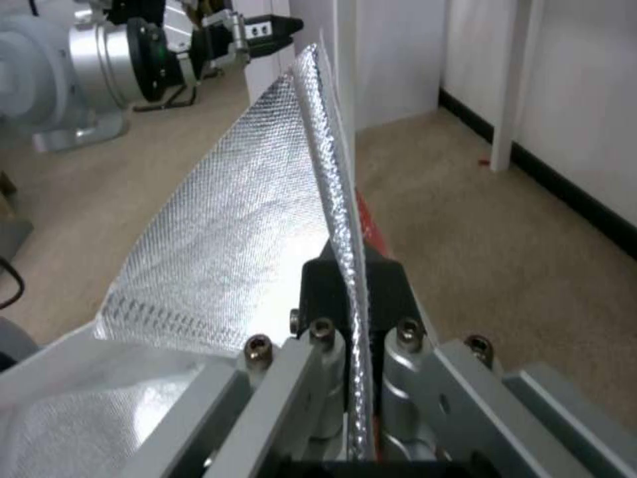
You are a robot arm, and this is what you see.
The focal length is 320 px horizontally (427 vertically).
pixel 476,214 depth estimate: 93.6 centimeters
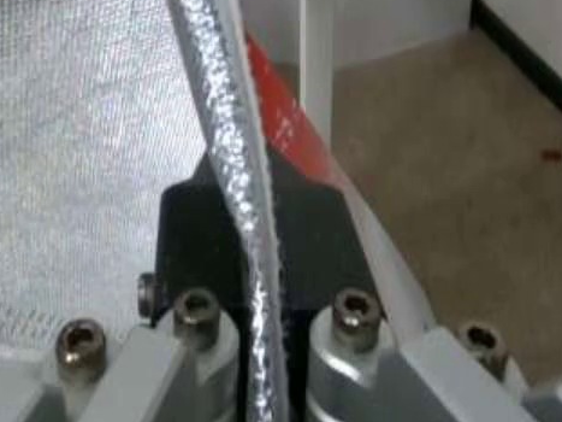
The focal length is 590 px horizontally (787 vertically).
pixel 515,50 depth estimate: 144.1 centimeters
